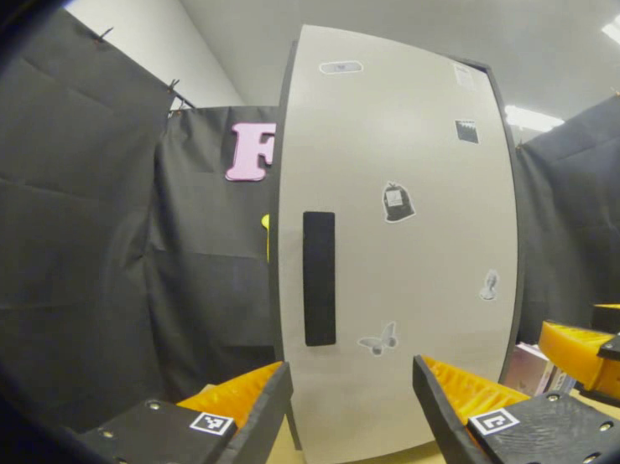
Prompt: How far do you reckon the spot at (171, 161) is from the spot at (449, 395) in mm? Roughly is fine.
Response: About 1354 mm

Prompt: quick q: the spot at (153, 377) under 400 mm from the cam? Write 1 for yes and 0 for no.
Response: 0

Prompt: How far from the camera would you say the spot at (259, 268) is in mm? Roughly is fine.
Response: About 1071 mm

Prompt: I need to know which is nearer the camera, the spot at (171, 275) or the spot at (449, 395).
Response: The spot at (449, 395)

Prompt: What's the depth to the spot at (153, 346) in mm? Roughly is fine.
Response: About 916 mm

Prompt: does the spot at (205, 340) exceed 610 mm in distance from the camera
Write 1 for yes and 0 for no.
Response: 1

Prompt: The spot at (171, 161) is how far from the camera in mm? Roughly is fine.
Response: About 1129 mm

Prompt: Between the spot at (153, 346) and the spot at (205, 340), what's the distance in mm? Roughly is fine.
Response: About 250 mm

